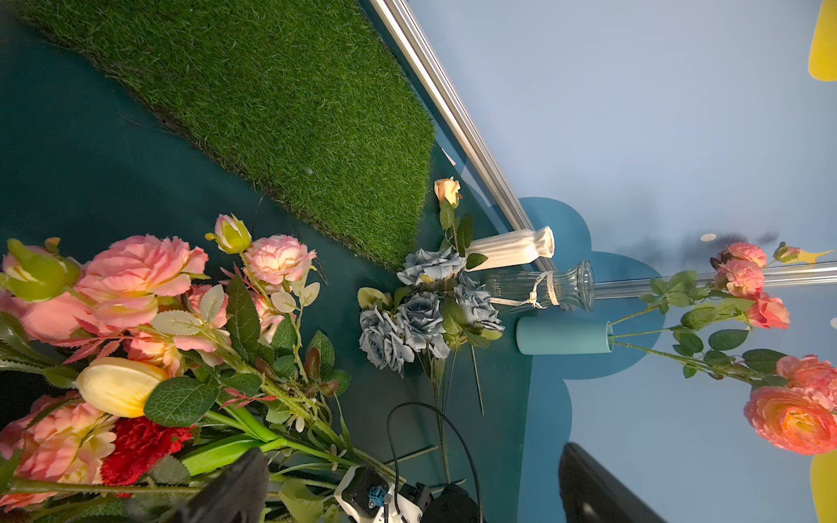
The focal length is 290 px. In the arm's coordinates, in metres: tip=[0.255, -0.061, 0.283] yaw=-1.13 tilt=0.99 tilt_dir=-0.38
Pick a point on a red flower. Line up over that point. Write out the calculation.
Red flower: at (146, 440)
Going straight down, the gripper lands at: (227, 383)
Offset right in the picture ~ -0.039 m
Offset up in the picture ~ -0.033 m
Picture right, in the arm's axes = (cos(yaw), sin(yaw)) = (cos(-1.13), sin(-1.13)) = (0.427, -0.904)
Picture up, in the arm's axes = (-sin(yaw), cos(yaw)) = (0.904, 0.427)
Move = offset right * picture right + offset up * picture up = -0.039 * (0.427, -0.904) + (-0.033) * (0.904, 0.427) = (-0.046, 0.021) m
Goal = tip + move = (0.255, -0.061) + (-0.046, 0.021) = (0.209, -0.040) m
Length of the move = sqrt((-0.046)**2 + 0.021**2) = 0.051 m
Lined up before moving (within 0.02 m)? 0.051 >= 0.02, so no
